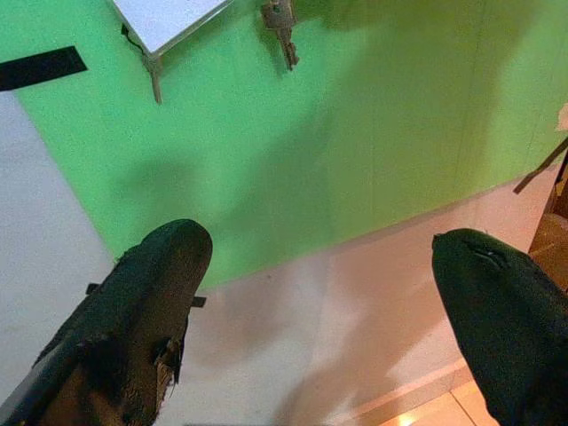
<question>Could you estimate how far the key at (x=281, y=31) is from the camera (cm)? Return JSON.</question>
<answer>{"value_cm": 28.1}</answer>
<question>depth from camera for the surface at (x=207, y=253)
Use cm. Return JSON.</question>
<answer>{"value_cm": 10.2}</answer>
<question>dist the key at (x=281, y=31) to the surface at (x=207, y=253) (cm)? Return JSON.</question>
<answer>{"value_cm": 23.5}</answer>
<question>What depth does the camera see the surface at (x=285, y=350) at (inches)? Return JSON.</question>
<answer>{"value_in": 22.3}</answer>
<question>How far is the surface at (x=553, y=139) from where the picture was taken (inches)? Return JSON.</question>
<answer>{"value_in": 19.1}</answer>
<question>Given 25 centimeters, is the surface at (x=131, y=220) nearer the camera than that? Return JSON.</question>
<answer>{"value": false}</answer>
